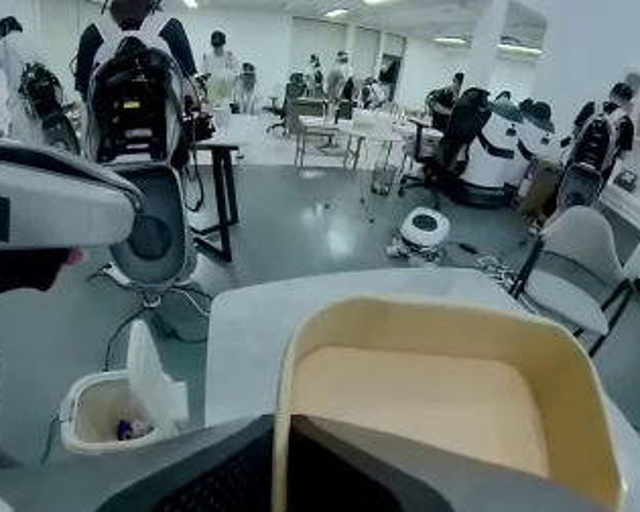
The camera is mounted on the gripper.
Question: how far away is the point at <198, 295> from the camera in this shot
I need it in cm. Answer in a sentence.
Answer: The point at <198, 295> lies at roughly 149.2 centimetres from the camera.

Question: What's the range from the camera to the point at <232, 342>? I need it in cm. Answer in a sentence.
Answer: Looking through the camera, the point at <232, 342> is about 43.0 centimetres away.

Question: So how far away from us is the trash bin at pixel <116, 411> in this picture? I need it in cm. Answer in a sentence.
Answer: The distance from the camera to the trash bin at pixel <116, 411> is 76.3 centimetres.

